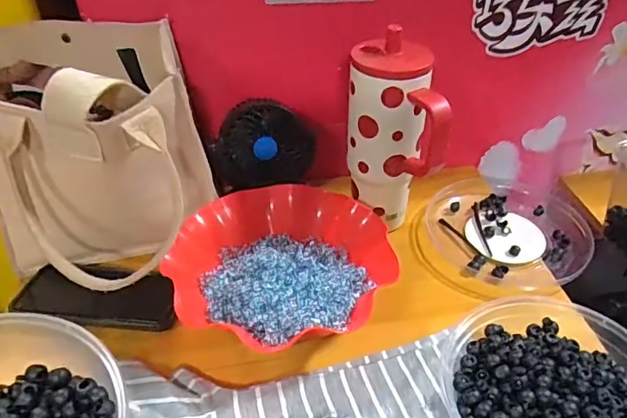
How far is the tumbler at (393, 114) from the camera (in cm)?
56.5
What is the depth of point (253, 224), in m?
0.50
